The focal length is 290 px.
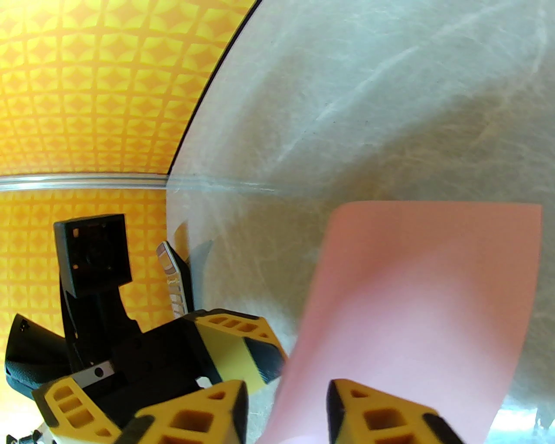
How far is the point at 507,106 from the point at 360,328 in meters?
0.128

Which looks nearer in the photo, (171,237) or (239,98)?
(239,98)

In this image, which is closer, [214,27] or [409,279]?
[409,279]

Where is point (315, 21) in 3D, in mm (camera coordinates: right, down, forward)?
(25, -172, 178)

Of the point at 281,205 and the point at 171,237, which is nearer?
the point at 281,205

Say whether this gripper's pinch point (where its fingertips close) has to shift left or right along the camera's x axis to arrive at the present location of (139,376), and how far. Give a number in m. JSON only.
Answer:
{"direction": "left", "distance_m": 0.085}

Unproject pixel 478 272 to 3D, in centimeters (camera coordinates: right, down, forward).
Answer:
(7.4, 1.3, 9.1)

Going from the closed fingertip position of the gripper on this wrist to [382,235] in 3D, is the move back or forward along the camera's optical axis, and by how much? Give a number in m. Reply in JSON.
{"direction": "forward", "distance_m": 0.046}

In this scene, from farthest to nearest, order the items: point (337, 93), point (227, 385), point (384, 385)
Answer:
point (337, 93)
point (384, 385)
point (227, 385)

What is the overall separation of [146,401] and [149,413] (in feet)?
0.334

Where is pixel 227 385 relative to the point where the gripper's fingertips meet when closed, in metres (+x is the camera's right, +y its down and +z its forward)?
(-0.019, -0.004, -0.011)

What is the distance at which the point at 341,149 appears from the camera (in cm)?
16.5

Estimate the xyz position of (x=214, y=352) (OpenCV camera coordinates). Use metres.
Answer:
(-0.040, 0.066, 0.157)

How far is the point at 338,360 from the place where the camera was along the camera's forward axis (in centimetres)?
15.6

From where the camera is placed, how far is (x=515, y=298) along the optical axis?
76mm

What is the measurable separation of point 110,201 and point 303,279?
72.9 centimetres

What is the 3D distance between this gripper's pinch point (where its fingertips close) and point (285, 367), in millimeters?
41

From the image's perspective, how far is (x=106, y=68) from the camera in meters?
0.350

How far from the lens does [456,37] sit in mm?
89

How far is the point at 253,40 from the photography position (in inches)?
10.97

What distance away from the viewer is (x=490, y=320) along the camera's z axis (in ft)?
0.275

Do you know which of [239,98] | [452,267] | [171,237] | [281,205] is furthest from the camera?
[171,237]

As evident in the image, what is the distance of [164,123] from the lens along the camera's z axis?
0.550 meters

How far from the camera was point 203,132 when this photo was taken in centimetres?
42.8

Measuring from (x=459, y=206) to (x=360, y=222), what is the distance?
0.189 feet

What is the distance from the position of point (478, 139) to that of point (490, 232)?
0.038 metres

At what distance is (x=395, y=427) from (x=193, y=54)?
50.6 cm
